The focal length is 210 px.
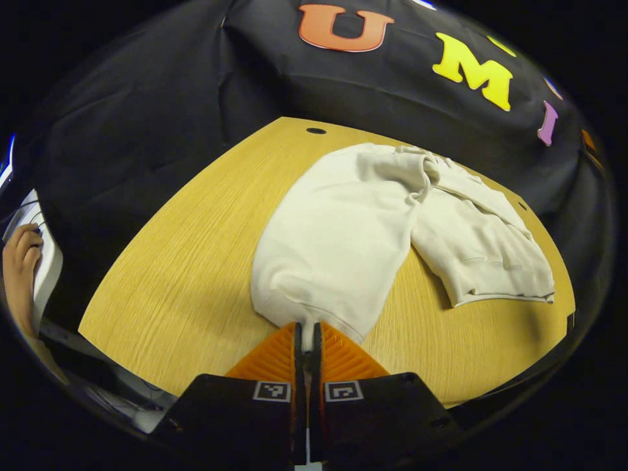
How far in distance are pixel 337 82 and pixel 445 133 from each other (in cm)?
41.0

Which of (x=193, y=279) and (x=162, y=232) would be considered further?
(x=162, y=232)

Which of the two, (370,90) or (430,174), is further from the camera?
(370,90)

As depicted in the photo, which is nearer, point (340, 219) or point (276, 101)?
point (340, 219)

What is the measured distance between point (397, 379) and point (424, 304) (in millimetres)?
138

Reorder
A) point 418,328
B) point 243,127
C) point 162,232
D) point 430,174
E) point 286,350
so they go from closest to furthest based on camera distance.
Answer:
point 286,350, point 418,328, point 162,232, point 430,174, point 243,127

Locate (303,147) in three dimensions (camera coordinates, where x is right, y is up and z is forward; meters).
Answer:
(-0.020, 0.207, 0.399)

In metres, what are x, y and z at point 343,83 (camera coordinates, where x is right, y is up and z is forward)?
(0.094, 0.548, 0.492)

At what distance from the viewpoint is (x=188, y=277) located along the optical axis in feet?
0.53

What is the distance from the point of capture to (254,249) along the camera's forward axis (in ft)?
0.65

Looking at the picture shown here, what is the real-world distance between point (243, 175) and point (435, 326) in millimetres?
327

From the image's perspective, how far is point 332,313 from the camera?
0.15 metres

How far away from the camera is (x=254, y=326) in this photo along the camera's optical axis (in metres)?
0.14

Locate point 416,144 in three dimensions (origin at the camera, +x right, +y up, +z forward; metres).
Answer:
(0.359, 0.363, 0.610)

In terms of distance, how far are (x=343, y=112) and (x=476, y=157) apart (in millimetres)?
545

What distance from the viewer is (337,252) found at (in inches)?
7.82

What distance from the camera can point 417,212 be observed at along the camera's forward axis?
247 millimetres

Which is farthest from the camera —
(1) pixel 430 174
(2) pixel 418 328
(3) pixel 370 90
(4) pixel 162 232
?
(3) pixel 370 90

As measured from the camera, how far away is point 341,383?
65 mm

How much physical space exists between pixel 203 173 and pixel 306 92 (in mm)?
510

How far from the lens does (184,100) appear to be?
1.401 feet

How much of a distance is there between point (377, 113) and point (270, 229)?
62.1 cm

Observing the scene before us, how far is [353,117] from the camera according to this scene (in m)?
0.58
